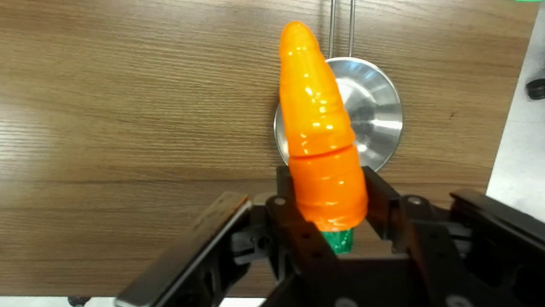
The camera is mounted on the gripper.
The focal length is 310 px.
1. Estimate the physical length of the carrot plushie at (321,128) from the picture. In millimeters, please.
113 millimeters
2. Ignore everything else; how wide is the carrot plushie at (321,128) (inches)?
1.2 inches
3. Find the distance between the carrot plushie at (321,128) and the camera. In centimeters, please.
14.1 centimeters
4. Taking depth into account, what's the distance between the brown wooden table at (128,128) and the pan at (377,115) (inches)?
10.8 inches
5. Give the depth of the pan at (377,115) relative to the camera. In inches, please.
13.9 inches
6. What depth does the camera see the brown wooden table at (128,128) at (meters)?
0.336 meters
